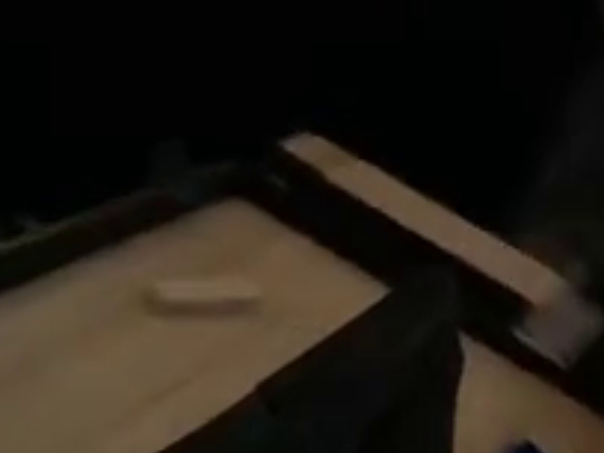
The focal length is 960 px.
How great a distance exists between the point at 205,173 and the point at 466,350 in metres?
0.29

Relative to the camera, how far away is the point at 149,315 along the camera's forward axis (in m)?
0.72

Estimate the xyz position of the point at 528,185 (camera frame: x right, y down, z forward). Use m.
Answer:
(0.348, -0.062, 1.458)

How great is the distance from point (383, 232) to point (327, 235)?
6.1 cm

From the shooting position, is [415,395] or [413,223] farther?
[413,223]

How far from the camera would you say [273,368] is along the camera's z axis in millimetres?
711

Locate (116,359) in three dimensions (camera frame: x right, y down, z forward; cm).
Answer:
(-11.3, 8.5, 67.5)

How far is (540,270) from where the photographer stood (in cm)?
93.8

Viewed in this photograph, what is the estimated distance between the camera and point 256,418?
7.4 cm

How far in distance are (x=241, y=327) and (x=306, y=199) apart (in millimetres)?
207

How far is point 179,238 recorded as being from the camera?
81.8cm

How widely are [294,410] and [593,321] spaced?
0.83 metres

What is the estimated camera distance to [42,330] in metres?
0.68

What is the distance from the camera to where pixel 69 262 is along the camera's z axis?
751mm

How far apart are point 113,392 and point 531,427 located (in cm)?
30.3

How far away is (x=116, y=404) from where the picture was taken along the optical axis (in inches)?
25.22

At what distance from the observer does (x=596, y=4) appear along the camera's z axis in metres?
1.30

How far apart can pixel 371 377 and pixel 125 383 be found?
23.43 inches

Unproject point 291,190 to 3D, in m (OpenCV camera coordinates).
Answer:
(-0.006, -0.033, 0.923)
